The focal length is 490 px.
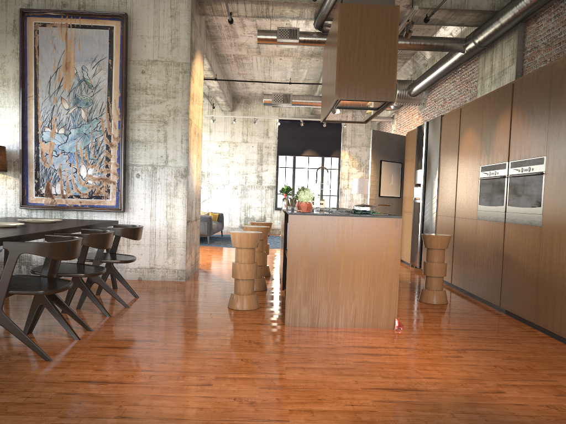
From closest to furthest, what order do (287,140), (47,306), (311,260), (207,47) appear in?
(47,306) < (311,260) < (207,47) < (287,140)

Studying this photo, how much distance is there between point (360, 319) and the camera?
543cm

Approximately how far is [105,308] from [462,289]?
5.30m

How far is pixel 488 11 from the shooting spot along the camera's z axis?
8249 millimetres

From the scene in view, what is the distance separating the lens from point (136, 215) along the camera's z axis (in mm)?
7925

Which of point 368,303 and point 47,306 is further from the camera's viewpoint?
point 368,303

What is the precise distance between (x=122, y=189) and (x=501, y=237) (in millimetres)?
5626

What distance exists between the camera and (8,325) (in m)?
3.96

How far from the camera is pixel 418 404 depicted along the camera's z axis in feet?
11.2

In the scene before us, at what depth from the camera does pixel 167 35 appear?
7761 millimetres

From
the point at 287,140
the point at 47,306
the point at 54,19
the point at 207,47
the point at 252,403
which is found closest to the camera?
the point at 252,403

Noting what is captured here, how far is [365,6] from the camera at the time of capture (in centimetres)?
528

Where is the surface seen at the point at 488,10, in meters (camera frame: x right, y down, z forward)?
(3.44, -3.64, 8.20)

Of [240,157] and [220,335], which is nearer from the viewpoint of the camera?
[220,335]

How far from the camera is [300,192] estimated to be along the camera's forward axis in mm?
5958

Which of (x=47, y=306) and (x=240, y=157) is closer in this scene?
(x=47, y=306)

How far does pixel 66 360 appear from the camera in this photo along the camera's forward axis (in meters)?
4.09

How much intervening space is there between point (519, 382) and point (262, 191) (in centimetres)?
1562

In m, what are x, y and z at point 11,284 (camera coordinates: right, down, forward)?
(-2.33, 0.49, 4.20)

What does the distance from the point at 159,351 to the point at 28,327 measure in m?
1.41

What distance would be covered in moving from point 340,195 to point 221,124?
17.6 feet

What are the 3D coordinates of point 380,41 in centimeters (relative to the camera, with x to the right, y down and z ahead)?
(106, -203, 531)

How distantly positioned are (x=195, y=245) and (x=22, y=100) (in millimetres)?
3654
